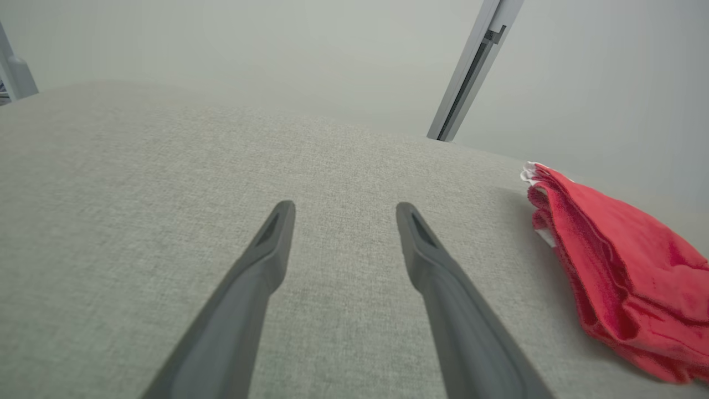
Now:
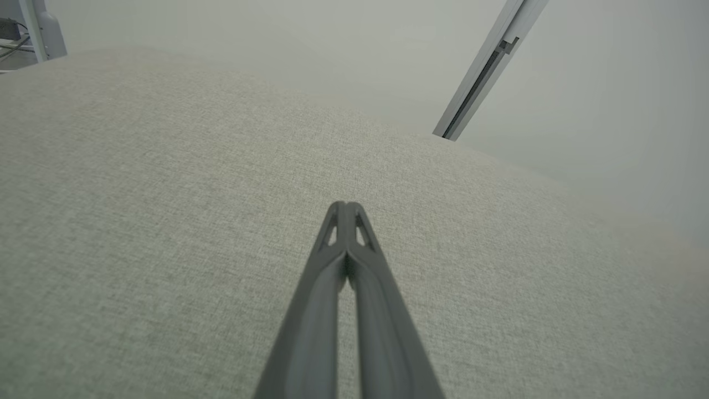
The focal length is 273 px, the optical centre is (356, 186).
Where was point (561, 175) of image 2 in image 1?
[567, 163]
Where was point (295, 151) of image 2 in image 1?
[269, 181]
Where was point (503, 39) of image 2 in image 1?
[489, 29]
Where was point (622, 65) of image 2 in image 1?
[618, 41]
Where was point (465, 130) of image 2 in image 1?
[461, 128]
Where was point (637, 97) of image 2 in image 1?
[637, 73]
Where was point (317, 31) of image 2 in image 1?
[293, 43]
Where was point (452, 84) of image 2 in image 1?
[441, 82]
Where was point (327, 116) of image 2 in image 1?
[307, 134]
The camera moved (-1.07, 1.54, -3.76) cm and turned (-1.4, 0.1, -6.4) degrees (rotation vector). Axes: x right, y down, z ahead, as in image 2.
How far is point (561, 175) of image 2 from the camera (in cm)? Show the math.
Match in image 1: (567, 163)
Lens distortion: small
Without the rotation = (567, 163) rotated by (1.4, -0.1, 6.4) degrees = (568, 180)
Disparity in x = 568 - 561 = 7 px, too small to triangulate
Depth by eye ≈ 74.2 cm
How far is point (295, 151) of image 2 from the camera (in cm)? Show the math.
Match in image 1: (269, 181)
Lens distortion: small
Without the rotation = (269, 181) rotated by (1.4, -0.1, 6.4) degrees = (270, 165)
Disparity in x = 270 - 295 = -25 px
Pixels from centre = 270 - 356 = -86 px
Depth = (focal length · move right - pixels from centre · move ahead) / disparity = (273 · (-1.07) - (-86) · (-3.76)) / (-25) = (-292.11 - 323.36) / (-25) = -615.47 / (-25) = 24.6 cm
